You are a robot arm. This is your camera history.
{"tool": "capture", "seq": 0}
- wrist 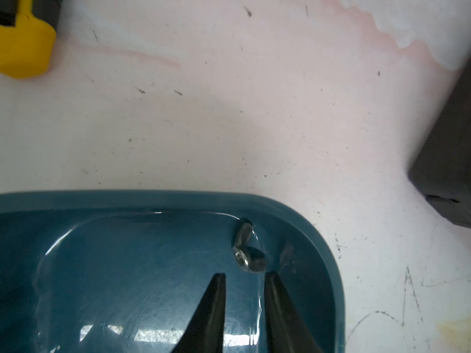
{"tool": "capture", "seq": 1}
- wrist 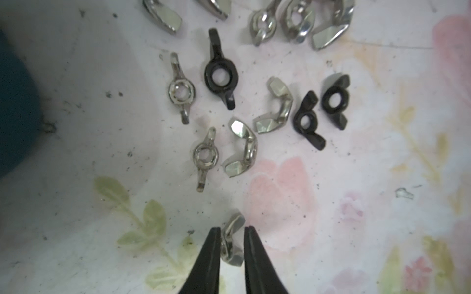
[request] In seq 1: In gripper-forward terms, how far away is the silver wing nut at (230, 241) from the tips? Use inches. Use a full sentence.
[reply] Only counting the approach direction, the silver wing nut at (230, 241) is forward of the fingertip plane by 0.3in.
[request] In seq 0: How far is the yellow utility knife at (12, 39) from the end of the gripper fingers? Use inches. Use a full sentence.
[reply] The gap between the jaw tips and the yellow utility knife at (12, 39) is about 6.4in.
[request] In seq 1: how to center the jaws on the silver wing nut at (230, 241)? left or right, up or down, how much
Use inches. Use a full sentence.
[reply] To aim the arm at the silver wing nut at (230, 241), jog it 0.1in left and 0.6in down.
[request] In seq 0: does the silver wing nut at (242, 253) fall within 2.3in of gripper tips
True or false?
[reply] true
